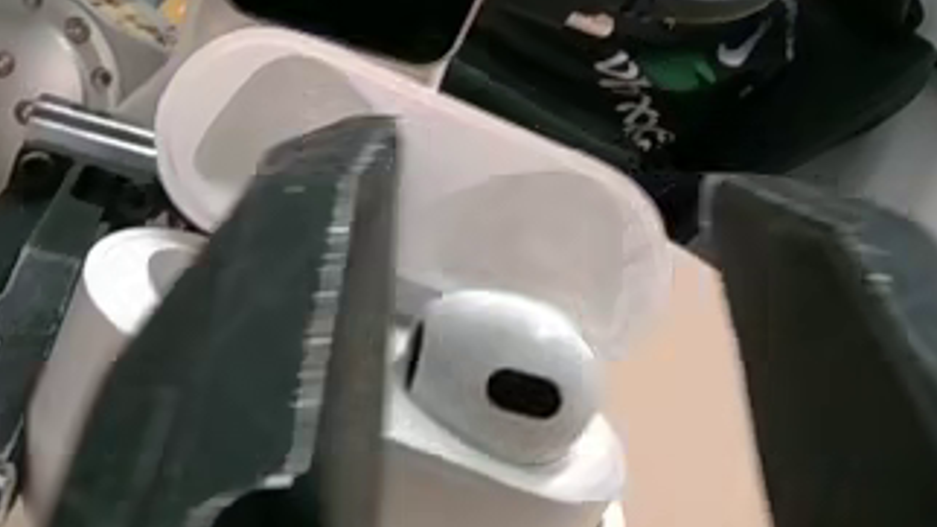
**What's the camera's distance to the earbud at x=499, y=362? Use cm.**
Roughly 10.3 cm.

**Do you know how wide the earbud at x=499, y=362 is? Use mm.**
Maybe 17 mm.

